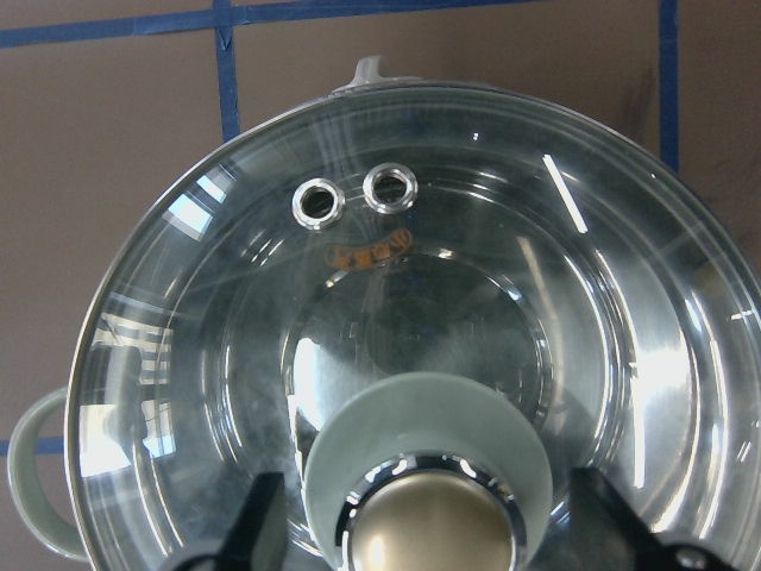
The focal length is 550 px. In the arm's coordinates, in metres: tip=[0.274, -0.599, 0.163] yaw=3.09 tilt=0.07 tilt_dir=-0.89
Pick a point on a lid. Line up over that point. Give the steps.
Lid: pixel (548, 302)
Going straight down, the gripper lands at: (424, 488)
Gap right in the picture ≈ 0.062 m
Gap up in the picture ≈ 0.045 m
Picture right, in the arm's axes = (cos(yaw), sin(yaw)) = (cos(3.09), sin(3.09)) = (-0.999, 0.052)
Picture up, in the arm's axes = (-sin(yaw), cos(yaw)) = (-0.052, -0.999)
Move = gap right · picture right + gap up · picture up = 0.062 · (-0.999, 0.052) + 0.045 · (-0.052, -0.999) = (-0.064, -0.042) m
New position = tip + move = (0.274, -0.599) + (-0.064, -0.042) = (0.210, -0.641) m
Distance to move = √((-0.064)² + (-0.042)²) = 0.077 m
Lined up before moving (within 0.02 m)? 0.077 ≥ 0.02, so no
